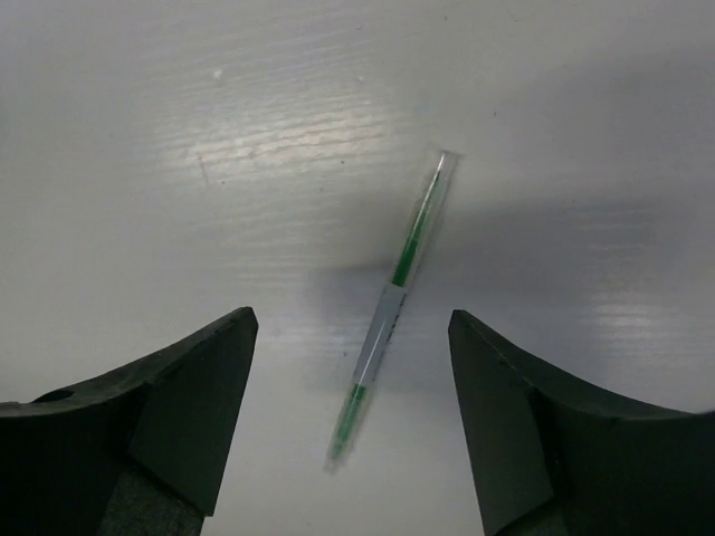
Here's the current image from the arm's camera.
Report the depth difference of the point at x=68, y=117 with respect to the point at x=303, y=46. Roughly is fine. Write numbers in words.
twenty-four millimetres
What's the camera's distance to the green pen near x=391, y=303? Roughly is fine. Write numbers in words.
one hundred eighty millimetres
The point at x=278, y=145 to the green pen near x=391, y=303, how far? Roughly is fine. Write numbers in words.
seventy-seven millimetres
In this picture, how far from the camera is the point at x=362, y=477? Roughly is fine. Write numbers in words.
two hundred ten millimetres
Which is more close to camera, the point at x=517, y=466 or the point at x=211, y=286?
the point at x=517, y=466
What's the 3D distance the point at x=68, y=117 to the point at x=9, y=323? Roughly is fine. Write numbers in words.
one hundred fourteen millimetres
